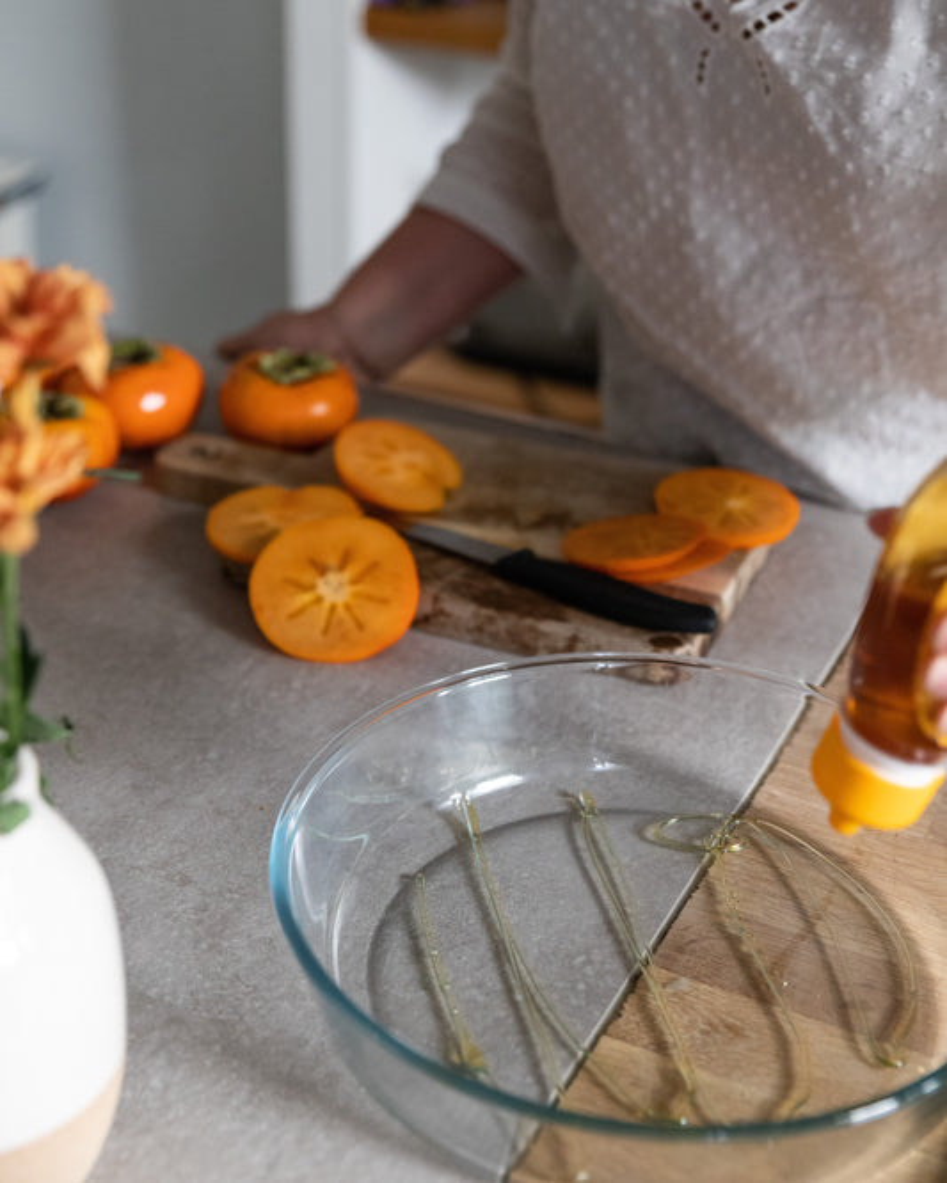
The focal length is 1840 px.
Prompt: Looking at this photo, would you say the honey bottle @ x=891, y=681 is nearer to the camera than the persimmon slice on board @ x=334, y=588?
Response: Yes

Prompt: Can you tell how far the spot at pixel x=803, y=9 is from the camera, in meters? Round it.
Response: 0.92 meters

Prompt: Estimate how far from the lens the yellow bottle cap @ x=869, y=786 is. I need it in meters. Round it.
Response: 0.62 meters

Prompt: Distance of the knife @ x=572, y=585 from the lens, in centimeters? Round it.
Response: 92 centimeters

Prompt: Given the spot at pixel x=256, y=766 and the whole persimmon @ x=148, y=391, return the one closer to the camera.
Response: The spot at pixel x=256, y=766

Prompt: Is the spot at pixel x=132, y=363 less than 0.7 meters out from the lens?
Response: No

